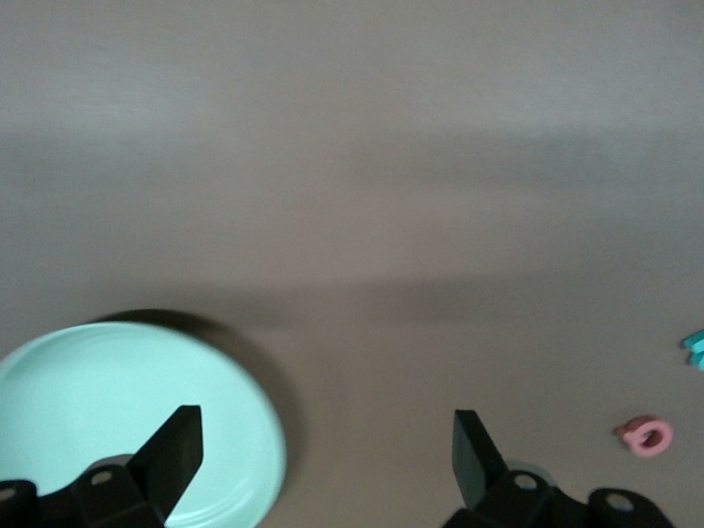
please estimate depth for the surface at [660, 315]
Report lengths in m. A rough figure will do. Approximately 0.30 meters
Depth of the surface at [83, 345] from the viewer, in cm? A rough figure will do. Approximately 28 centimeters
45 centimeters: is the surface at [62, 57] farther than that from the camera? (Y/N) N
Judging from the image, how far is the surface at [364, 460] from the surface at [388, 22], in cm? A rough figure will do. Approximately 30 centimeters
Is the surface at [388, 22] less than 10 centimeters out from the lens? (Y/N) N
